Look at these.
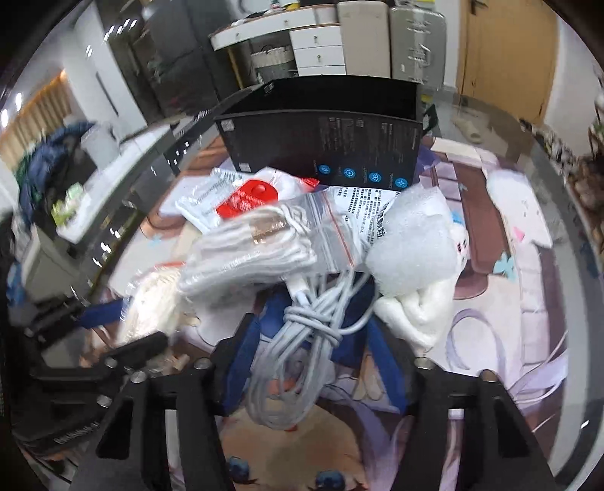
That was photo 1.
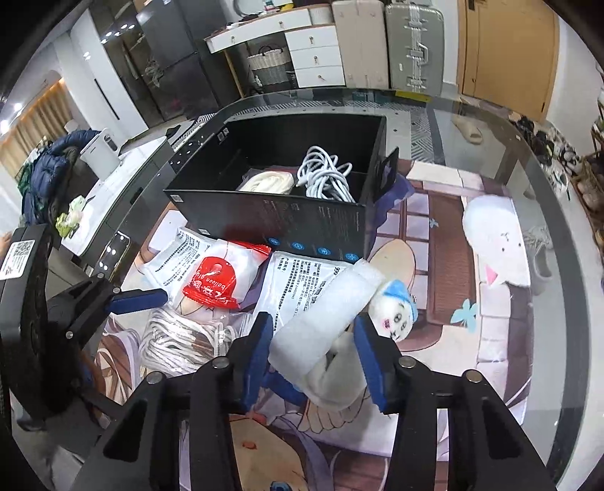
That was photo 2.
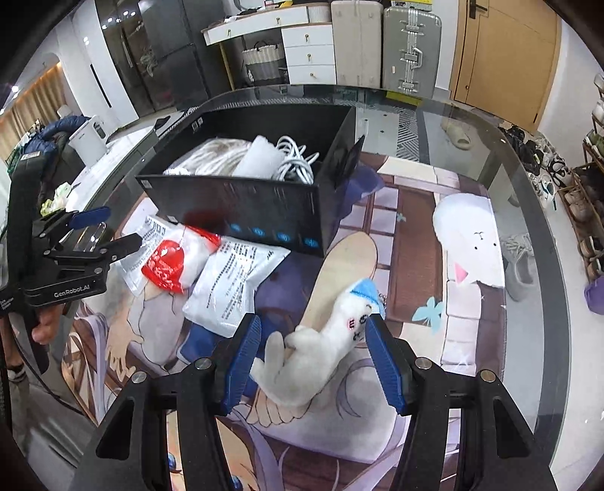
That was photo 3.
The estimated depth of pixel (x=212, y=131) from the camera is 225 millimeters.
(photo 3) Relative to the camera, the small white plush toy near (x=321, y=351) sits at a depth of 118 millimeters.
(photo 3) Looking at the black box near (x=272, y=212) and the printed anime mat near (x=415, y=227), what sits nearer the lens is the black box.
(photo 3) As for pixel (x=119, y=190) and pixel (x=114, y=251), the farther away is pixel (x=119, y=190).
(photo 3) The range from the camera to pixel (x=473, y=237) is 177 millimeters.
